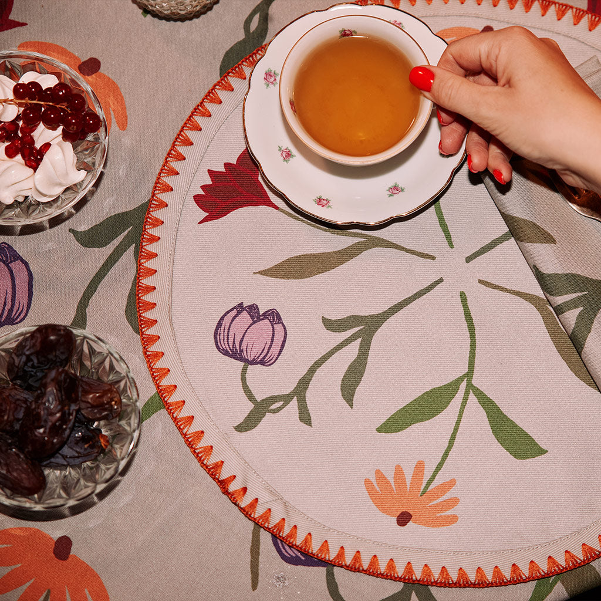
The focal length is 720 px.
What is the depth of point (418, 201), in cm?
44.2
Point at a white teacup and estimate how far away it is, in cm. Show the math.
Location: (332, 34)
Opposite edges: (347, 16), (354, 165)
Apparent size = sqrt((354 - 347)**2 + (165 - 16)**2) = 149 px
Actual size ~ 8.9 cm
Depth = focal length * actual size / apparent size = 720 * 8.9 / 149 = 43.0 cm
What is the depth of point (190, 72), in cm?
48.0
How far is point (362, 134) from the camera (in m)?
0.457
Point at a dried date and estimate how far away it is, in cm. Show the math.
Location: (49, 415)
Opposite edges: (32, 457), (67, 372)
Apparent size = sqrt((67 - 32)**2 + (457 - 372)**2) = 92 px
Actual size ~ 5.2 cm
Depth = focal length * actual size / apparent size = 720 * 5.2 / 92 = 40.7 cm
